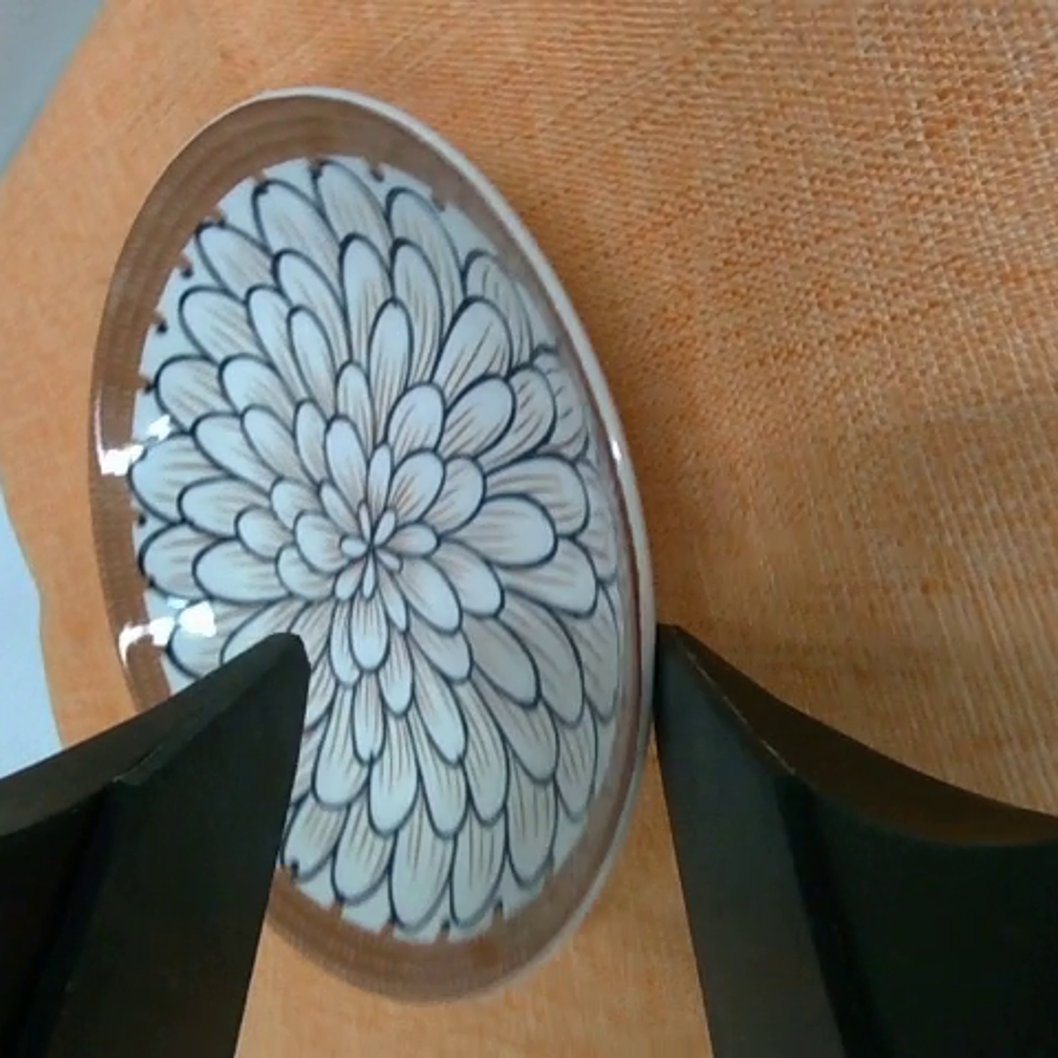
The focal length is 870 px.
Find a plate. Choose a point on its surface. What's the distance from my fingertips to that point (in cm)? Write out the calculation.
Where the fingertips would meet: at (476, 648), depth ≈ 14.9 cm
Plate: at (358, 446), depth ≈ 22.3 cm
Forward = object depth − fingertip depth = 22.3 − 14.9 = 7.4 cm
Right of the fingertips ≈ -3.3 cm
Down from the fingertips ≈ -4.2 cm
Total distance = √(forward² + right² + down²) = √(7.4² + (-3.3)² + (-4.2)²) = 9.1 cm
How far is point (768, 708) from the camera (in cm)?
10.4
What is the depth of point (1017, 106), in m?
0.117
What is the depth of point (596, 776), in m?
0.165
